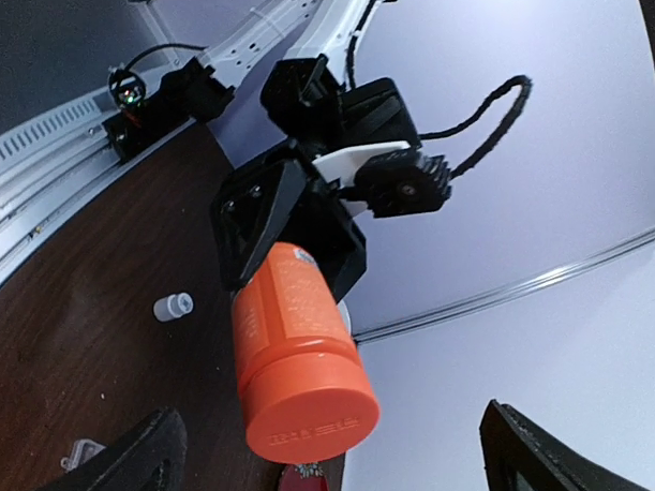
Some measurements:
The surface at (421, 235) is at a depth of 83 cm.
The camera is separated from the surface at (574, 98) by 59 cm.
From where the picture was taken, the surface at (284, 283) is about 16 cm away.
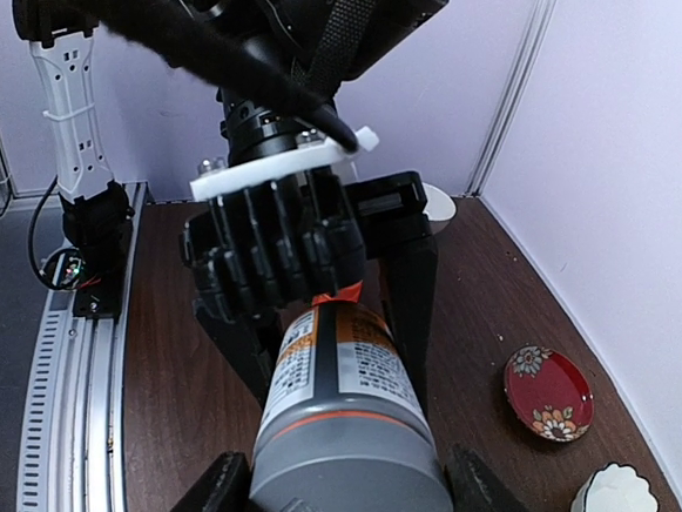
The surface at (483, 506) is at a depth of 7 cm.
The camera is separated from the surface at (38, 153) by 56 cm.
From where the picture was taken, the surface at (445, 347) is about 54 cm away.
